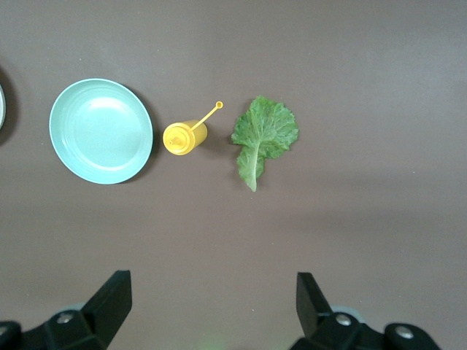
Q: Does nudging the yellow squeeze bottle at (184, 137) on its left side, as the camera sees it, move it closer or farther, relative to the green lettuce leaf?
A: closer
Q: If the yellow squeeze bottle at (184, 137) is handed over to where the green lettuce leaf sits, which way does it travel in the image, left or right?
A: right
